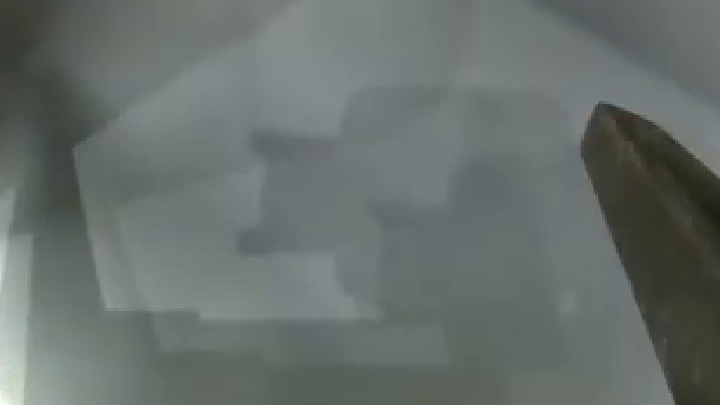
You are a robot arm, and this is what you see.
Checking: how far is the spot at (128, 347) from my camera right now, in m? Approximately 0.141 m.
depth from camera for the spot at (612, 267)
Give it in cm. Approximately 17.4 cm.
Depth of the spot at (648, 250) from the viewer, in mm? Approximately 114 mm.
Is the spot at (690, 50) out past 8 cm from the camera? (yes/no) Yes.
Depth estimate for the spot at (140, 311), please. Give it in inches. Approximately 5.6 in.
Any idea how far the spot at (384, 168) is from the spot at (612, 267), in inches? Approximately 2.0 in.
